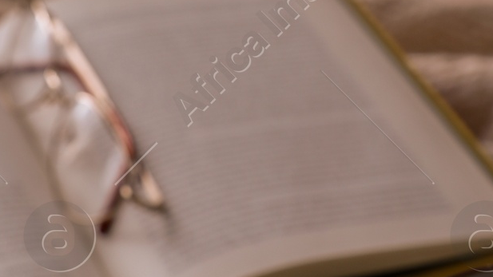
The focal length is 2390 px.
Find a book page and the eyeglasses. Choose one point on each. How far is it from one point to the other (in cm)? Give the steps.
Book page: at (275, 140), depth ≈ 100.4 cm
Eyeglasses: at (75, 121), depth ≈ 102.5 cm
Gap in the image plane ≈ 8.6 cm
Depth gap = 102.5 - 100.4 = 2.1 cm
Distance = √(gap in the image plane² + depth gap²) = √(8.6² + 2.1²) = 8.9 cm
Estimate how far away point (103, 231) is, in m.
0.989
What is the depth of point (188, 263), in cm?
96.9
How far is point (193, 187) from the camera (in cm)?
98.9
